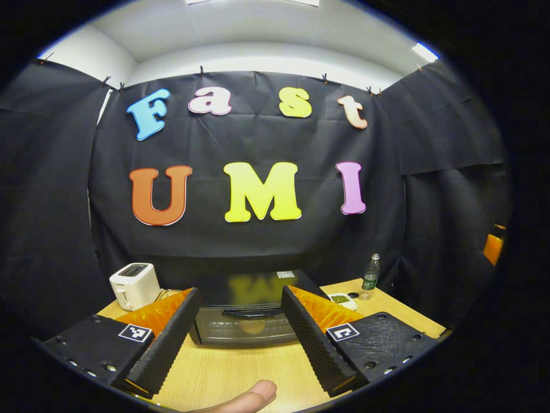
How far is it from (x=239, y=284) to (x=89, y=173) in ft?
2.986

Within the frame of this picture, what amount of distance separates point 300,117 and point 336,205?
516 mm

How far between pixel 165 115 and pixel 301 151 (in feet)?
2.210

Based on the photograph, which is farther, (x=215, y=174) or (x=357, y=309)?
(x=215, y=174)

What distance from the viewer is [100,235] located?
0.550 metres

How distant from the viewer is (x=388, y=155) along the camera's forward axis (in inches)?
35.39

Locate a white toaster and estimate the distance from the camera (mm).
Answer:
(134, 285), 384 mm

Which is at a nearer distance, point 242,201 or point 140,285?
point 140,285

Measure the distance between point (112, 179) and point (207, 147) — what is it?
491mm

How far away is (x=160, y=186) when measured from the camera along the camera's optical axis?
2.156ft

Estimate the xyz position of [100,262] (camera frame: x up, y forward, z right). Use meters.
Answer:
(-0.304, 0.523, -0.800)

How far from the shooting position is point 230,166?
731mm

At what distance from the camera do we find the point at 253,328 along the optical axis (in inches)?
13.02

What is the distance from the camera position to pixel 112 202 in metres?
0.578

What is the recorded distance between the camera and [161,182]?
2.160 feet

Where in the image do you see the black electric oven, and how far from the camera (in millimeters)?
(244, 321), 324 millimeters

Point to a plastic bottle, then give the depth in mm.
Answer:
[370, 276], 543 mm

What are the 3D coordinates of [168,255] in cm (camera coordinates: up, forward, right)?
(-23.4, 63.9, -43.5)

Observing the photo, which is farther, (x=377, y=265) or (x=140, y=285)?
(x=377, y=265)

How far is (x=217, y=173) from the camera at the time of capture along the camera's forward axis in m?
0.719
